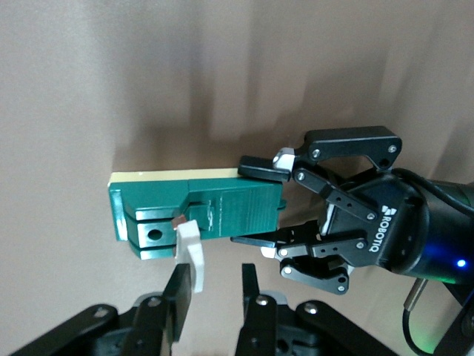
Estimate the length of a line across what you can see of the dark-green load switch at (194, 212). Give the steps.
Actual size ≈ 11.8 cm
Edges: (113, 216), (281, 209)
Apparent size = sqrt((281 - 113)^2 + (216 - 209)^2) = 168 px
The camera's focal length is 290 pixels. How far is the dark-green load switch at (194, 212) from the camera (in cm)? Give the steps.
Distance from the camera = focal length * actual size / apparent size = 290 * 11.8 / 168 = 20.4 cm
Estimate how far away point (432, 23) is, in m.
0.199
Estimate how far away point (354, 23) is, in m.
0.188
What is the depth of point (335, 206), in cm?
20.3
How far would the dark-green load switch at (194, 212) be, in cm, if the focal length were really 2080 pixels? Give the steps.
Distance from the camera = focal length * actual size / apparent size = 2080 * 11.8 / 168 = 146.1 cm
